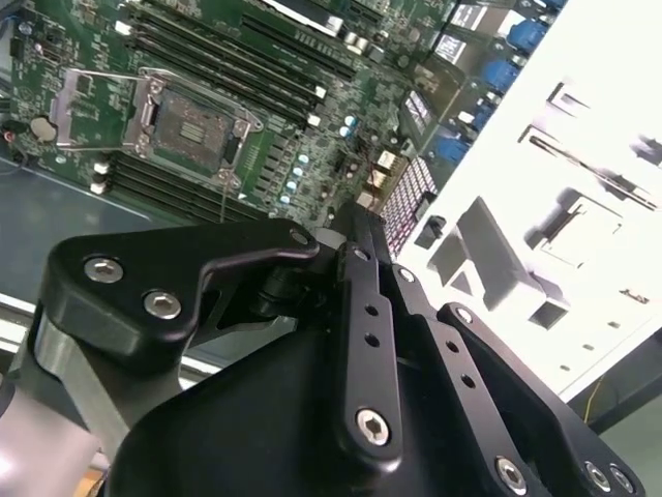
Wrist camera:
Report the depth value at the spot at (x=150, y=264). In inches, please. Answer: It's about 3.2 in away.
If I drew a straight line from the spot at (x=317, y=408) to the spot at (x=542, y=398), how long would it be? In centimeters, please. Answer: Around 5.6 cm, point to point.
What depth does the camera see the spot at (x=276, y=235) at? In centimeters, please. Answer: Looks like 11.1 cm.
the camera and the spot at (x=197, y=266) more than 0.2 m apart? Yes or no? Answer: no
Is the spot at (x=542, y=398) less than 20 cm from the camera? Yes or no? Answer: yes
